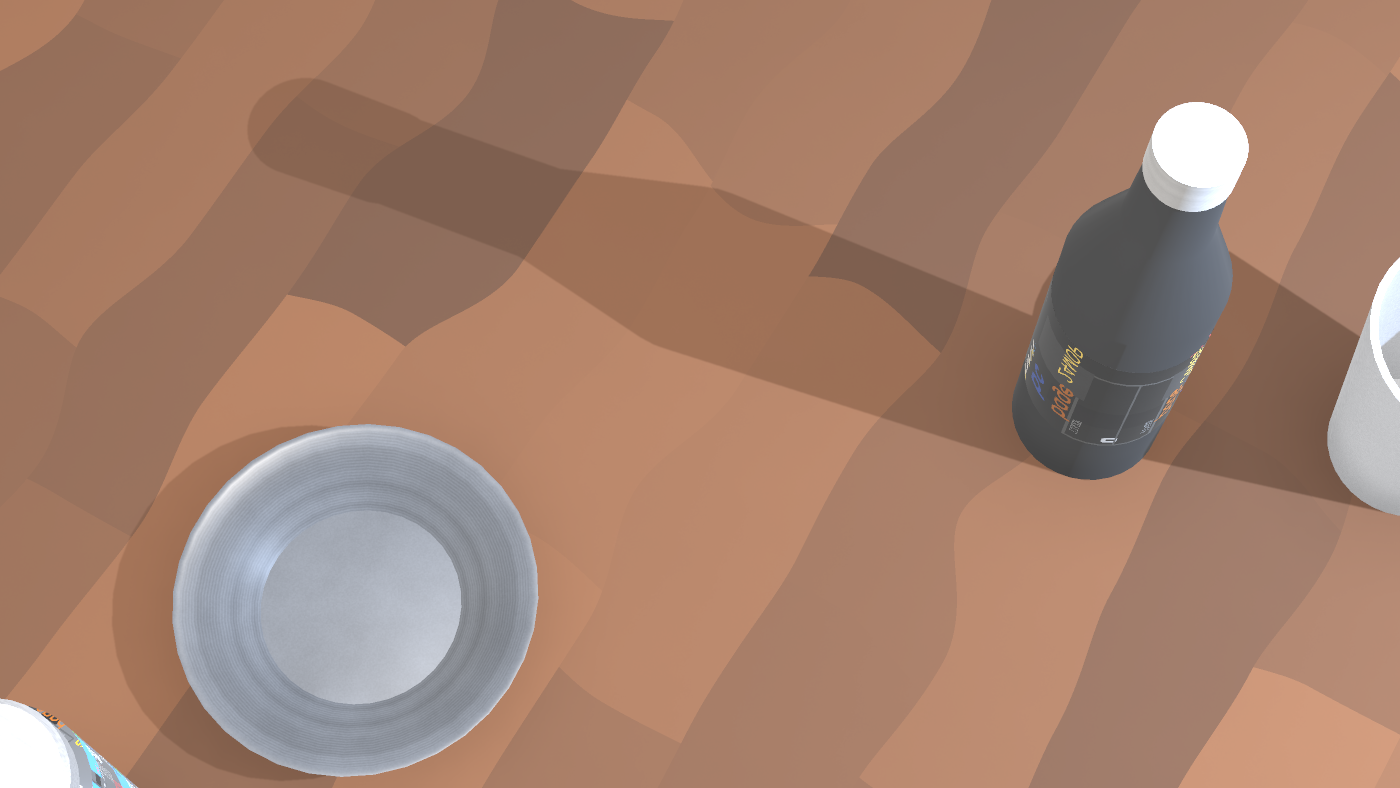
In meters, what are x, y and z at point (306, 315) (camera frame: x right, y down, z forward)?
(-0.163, -0.032, 0.937)

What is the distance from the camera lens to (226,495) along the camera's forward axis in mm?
889

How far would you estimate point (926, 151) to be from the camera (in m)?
0.964

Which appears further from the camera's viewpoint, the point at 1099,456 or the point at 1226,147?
the point at 1099,456

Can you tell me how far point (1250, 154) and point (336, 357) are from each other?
394 mm

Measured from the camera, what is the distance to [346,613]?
88.6cm

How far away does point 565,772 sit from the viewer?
867 mm

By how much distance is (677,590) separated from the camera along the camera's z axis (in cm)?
89.3

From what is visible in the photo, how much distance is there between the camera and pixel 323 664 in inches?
34.60

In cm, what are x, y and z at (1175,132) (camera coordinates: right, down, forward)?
(14.8, -8.2, 70.7)

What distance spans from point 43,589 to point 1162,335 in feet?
1.460

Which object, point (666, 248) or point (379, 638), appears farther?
point (666, 248)

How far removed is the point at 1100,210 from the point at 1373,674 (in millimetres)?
236

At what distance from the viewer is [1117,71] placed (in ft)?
3.207

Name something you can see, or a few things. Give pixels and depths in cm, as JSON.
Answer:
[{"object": "plate", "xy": [355, 600], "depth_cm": 88.8}]

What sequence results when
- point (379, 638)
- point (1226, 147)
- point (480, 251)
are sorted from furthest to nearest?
point (480, 251)
point (379, 638)
point (1226, 147)

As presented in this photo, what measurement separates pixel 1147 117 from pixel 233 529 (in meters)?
0.420

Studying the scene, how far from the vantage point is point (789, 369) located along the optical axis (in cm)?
92.7
